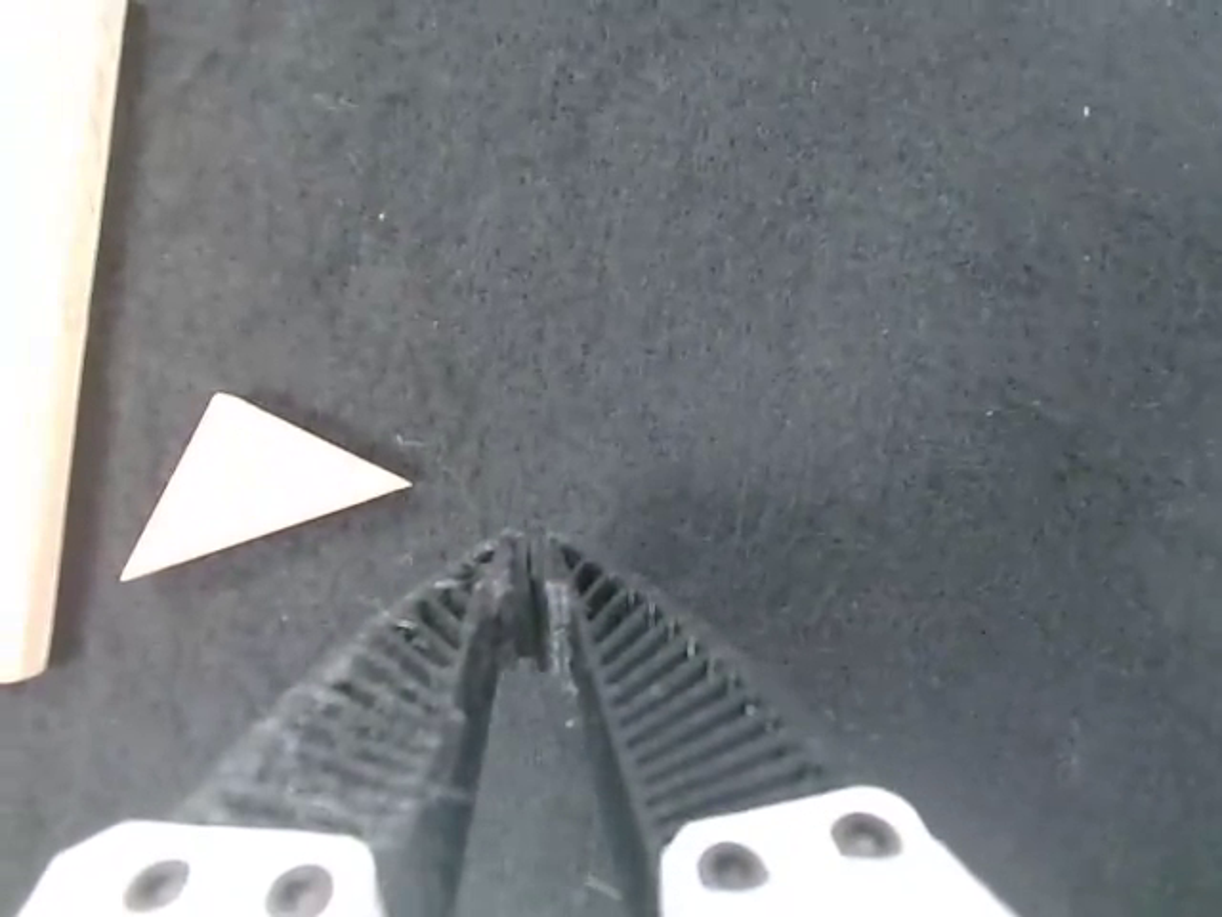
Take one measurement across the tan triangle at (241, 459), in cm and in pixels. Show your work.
Physical span ≈ 2.5 cm
Endpoints: (220, 394), (266, 534)
Apparent span = √((266 - 220)² + (534 - 394)²) = 147 px
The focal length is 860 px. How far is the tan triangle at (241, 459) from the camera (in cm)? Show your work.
Depth = focal length · physical span / apparent span = 860 · 2.5 / 147 = 14.6 cm
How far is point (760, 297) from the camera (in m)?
0.17
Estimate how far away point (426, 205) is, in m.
0.16
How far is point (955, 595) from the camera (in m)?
0.17
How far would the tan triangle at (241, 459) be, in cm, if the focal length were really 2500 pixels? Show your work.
Depth = focal length · physical span / apparent span = 2500 · 2.5 / 147 = 42.5 cm
